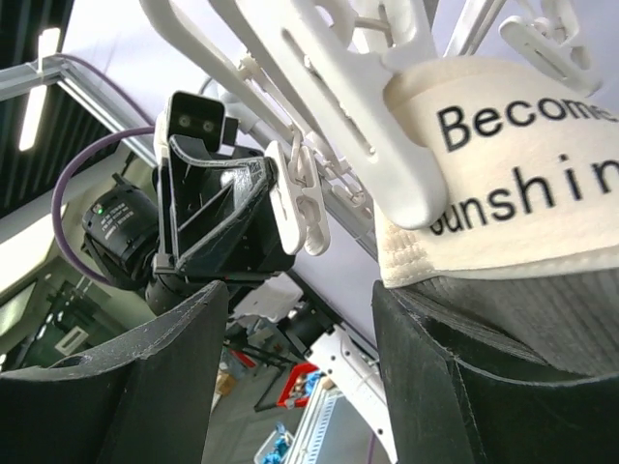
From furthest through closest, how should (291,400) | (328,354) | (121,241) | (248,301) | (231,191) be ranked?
(291,400) > (328,354) > (248,301) > (121,241) > (231,191)

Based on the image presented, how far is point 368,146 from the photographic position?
0.093 m

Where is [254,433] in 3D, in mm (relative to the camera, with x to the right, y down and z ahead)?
(-392, 1425, 2703)

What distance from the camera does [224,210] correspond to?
0.198 m

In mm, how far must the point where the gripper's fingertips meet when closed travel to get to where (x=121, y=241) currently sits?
199

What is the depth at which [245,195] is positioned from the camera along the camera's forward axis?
0.177 meters

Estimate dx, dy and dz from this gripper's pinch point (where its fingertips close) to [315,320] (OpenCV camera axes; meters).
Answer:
(0.013, 0.106, 0.413)

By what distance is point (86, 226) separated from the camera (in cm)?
29.9

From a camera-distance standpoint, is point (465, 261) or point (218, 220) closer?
point (465, 261)

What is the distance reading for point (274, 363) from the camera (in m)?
3.136

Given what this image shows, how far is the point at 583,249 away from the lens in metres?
0.074

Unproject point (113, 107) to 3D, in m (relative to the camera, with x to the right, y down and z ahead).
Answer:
(-0.377, -0.246, 0.724)

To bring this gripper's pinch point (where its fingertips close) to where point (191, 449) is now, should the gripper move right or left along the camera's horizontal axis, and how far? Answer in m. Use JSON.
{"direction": "left", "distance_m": 0.027}

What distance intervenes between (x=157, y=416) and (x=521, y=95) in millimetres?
104

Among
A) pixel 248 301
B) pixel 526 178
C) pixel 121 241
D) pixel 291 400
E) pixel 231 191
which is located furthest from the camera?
pixel 291 400

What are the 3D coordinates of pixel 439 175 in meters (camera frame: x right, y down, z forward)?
(0.031, -0.014, 0.091)

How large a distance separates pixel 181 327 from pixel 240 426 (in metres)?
3.279

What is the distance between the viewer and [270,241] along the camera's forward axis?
0.684ft

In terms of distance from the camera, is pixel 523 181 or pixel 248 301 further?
pixel 248 301

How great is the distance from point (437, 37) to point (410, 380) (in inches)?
19.49

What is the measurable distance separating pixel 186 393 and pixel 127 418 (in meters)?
0.032

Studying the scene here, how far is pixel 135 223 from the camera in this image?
0.958 feet

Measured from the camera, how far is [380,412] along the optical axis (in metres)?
0.481

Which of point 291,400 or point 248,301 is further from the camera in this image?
point 291,400

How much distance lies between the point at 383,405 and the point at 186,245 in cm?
38.3

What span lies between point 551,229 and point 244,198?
13.0 cm

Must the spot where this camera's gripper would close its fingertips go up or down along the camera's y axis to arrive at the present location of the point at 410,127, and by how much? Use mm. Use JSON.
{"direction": "up", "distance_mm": 47}
